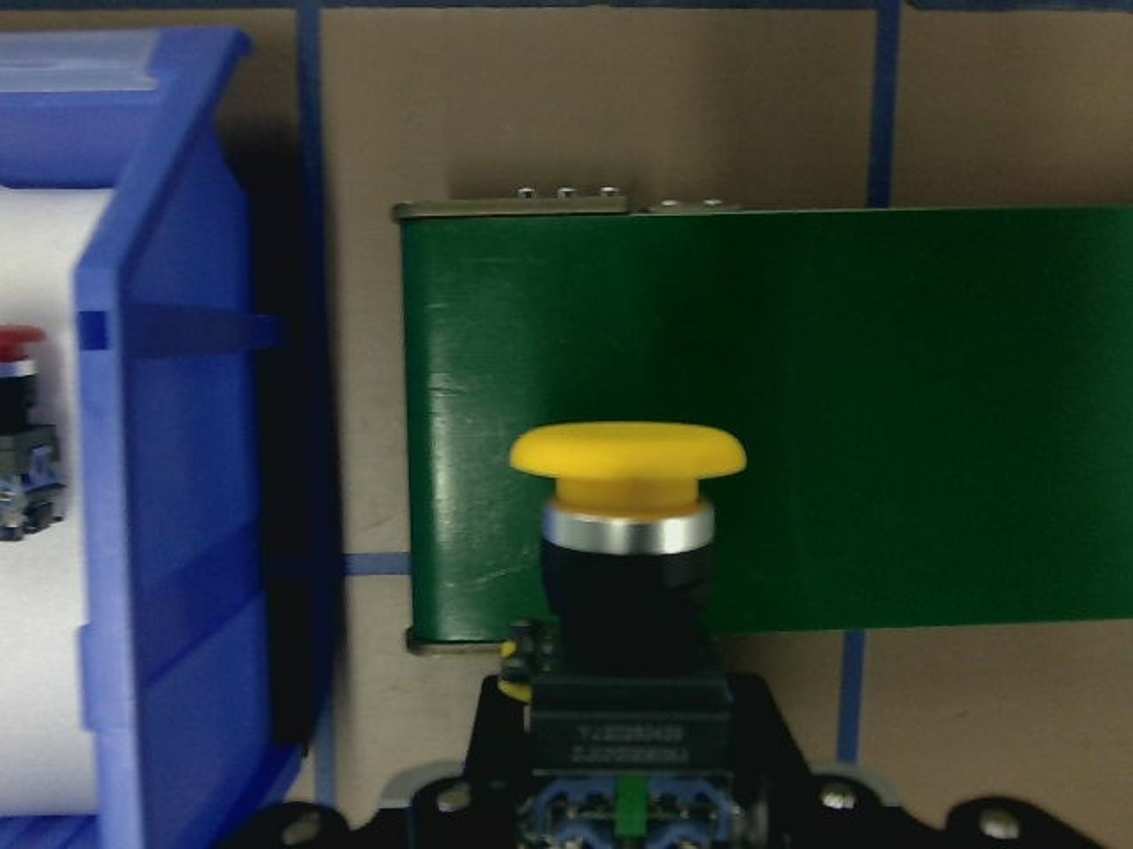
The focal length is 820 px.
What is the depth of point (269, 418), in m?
0.36
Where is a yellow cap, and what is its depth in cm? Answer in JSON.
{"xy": [615, 467], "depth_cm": 13.8}
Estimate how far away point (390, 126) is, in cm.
34.2
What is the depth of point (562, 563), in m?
0.14
